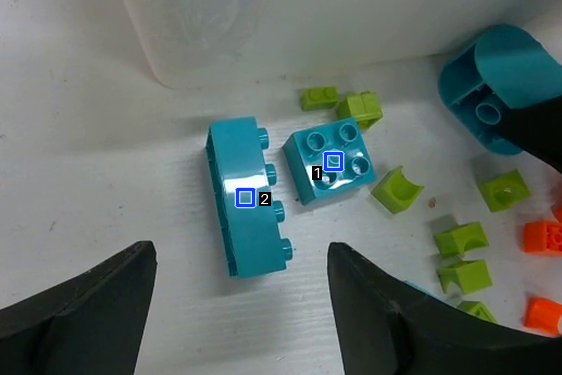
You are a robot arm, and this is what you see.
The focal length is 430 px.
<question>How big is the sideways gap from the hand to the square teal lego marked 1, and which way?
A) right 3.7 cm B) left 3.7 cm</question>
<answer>A)</answer>
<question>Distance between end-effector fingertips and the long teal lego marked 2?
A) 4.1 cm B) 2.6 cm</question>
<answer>B)</answer>
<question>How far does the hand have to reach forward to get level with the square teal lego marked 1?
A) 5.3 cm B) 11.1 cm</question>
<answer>A)</answer>
